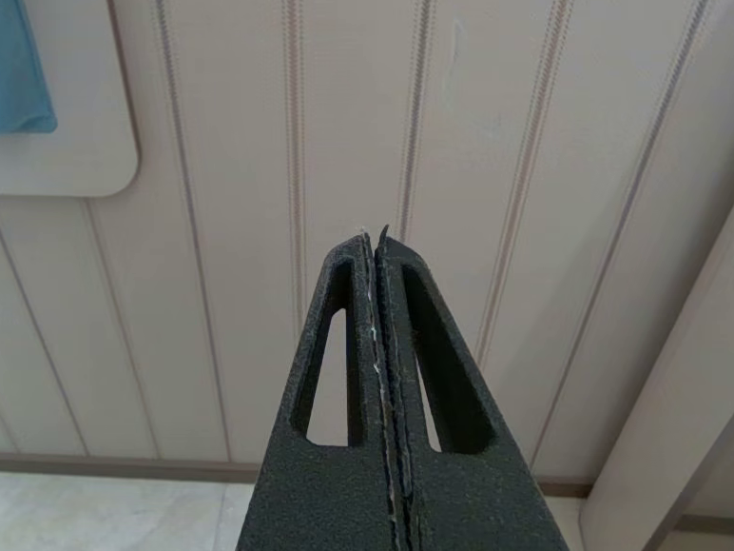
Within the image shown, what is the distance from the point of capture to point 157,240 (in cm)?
65.7

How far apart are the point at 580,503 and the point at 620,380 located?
0.328 m

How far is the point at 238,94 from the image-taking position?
54.9 centimetres

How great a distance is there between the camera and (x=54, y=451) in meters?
0.960

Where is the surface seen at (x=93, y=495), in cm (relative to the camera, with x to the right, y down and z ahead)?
(-48.5, 38.7, 101.3)

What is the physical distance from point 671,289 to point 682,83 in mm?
269

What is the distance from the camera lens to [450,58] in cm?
53.0

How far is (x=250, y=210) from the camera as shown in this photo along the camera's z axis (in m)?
0.633

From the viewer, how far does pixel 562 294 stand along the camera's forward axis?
28.64 inches

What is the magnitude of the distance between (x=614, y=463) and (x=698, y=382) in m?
0.268

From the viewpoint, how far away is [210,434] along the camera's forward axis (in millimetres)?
920

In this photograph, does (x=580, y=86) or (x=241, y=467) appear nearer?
(x=580, y=86)

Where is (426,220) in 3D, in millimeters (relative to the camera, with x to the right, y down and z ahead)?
(56, -56, 640)

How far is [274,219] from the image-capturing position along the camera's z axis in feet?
2.101

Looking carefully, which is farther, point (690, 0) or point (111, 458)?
point (111, 458)

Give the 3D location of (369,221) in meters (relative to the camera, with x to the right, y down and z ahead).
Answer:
(-0.003, -0.055, 0.637)

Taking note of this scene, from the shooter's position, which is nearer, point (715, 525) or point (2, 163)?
point (2, 163)

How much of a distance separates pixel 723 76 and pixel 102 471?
3.412 ft

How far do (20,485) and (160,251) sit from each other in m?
0.652

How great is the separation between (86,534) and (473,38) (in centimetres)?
95.6

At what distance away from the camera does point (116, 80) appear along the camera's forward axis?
52.9 cm
